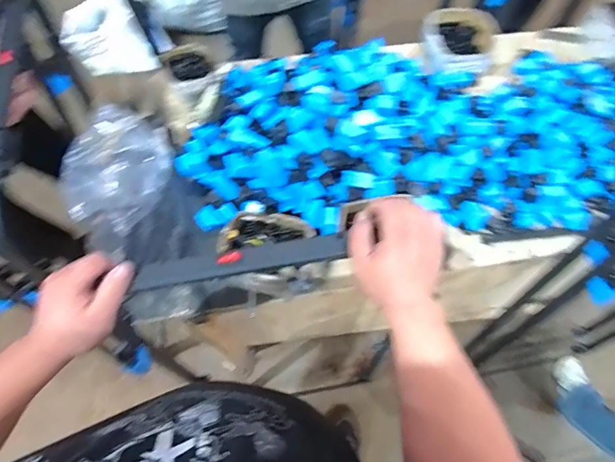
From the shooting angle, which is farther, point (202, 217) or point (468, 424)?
point (202, 217)

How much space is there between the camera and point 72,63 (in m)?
0.88

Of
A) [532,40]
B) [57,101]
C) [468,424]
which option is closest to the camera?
[468,424]

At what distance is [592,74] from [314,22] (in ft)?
2.56

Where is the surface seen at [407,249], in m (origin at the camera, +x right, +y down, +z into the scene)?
(0.112, 0.020, 0.452)

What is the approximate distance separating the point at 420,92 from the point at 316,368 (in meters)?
1.01

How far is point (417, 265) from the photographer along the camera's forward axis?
1.479 feet

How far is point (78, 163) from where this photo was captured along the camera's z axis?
85.1 centimetres

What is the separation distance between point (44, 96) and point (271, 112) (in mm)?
497

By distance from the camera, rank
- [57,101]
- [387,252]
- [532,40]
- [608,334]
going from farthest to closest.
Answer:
1. [608,334]
2. [532,40]
3. [57,101]
4. [387,252]

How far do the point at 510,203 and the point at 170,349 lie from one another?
1.23m

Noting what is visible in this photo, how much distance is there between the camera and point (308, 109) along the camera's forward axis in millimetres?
792

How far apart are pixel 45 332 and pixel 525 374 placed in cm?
161.1

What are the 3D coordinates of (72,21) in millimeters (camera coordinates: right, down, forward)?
(-1055, -940, 1845)

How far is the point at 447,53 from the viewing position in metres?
0.97

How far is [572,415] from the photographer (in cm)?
132.0

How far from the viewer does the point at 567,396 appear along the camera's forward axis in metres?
1.36

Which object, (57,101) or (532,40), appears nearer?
(57,101)

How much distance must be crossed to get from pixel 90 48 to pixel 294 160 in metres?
1.51

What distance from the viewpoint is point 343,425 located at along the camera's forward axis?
4.412ft

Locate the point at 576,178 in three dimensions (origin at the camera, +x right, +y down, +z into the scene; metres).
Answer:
(0.578, -0.113, 0.861)

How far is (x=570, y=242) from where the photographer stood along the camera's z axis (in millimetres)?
832

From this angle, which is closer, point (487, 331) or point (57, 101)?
point (57, 101)
